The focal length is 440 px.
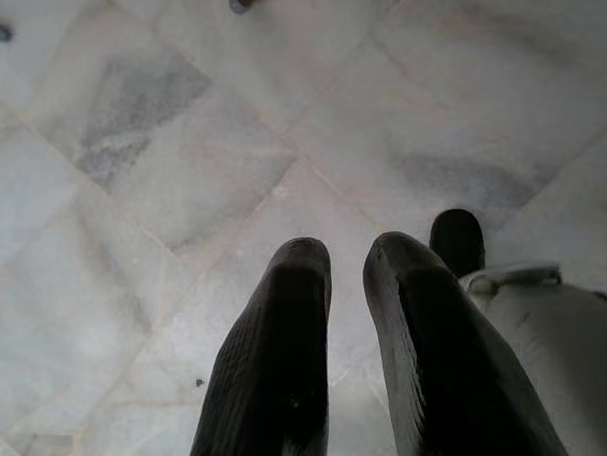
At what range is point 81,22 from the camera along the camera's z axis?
720mm

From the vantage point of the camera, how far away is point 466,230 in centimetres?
58.7

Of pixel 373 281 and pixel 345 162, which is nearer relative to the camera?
pixel 373 281

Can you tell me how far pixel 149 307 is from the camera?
0.71 m

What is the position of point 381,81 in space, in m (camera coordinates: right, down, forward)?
(0.112, -0.210, 0.619)

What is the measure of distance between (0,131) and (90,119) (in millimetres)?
177

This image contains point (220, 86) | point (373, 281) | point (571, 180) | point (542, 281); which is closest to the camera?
point (373, 281)

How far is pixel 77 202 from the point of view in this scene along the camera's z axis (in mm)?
732

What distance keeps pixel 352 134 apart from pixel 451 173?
0.15m

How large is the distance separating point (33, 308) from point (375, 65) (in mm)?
688

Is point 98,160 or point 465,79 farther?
point 98,160

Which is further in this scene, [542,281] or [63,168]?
[63,168]

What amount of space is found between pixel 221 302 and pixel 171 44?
1.341ft

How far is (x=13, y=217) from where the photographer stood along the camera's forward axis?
0.76 m

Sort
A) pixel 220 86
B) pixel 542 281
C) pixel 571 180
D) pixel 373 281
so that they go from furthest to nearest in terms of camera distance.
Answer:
pixel 220 86 > pixel 571 180 > pixel 542 281 > pixel 373 281

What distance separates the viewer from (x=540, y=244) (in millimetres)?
581

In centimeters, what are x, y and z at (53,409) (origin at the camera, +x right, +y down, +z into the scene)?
(-42.6, 30.8, 76.2)

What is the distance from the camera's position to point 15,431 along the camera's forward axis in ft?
2.56

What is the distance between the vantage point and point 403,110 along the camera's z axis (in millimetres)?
615

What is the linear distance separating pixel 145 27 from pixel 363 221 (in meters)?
0.46

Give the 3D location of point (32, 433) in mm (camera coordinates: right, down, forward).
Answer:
(-467, 355, 774)

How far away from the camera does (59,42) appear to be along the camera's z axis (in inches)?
28.76

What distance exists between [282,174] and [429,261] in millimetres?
585
